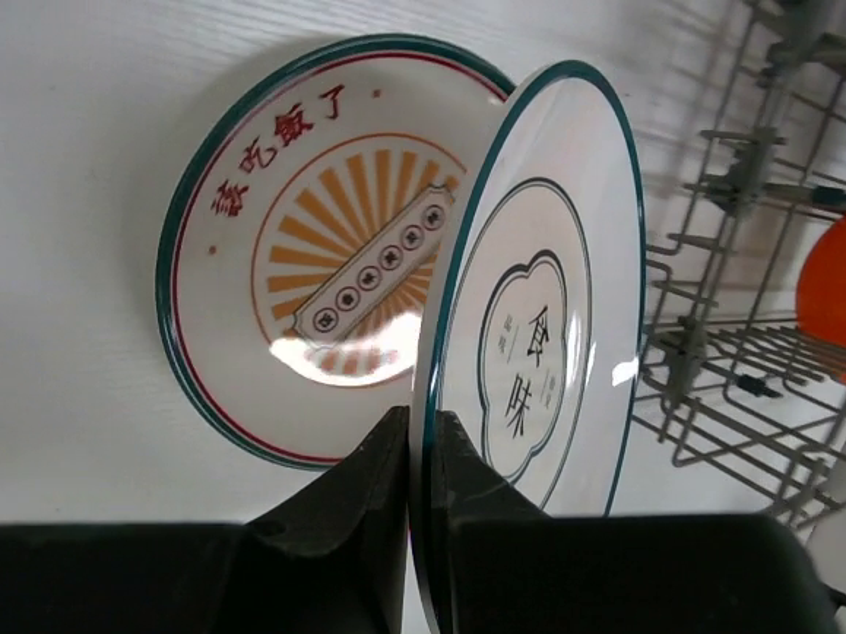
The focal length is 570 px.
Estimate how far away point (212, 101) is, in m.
0.206
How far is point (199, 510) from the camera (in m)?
0.273
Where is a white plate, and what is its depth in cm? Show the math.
Location: (307, 219)
Edges: (242, 446), (378, 35)
Span in the image = √((378 - 242)² + (446 - 35)²) = 433 px
Physical span ≈ 18.6 cm
Depth = focal length × physical span / span in the image = 570 × 18.6 / 433 = 24.5 cm
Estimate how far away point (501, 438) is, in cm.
19.7
